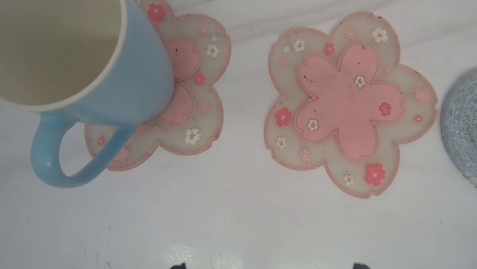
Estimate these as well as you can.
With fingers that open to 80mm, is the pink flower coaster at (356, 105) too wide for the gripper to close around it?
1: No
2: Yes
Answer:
2
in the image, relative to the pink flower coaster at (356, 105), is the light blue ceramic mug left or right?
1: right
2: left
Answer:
2
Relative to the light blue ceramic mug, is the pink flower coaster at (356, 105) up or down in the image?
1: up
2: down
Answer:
2
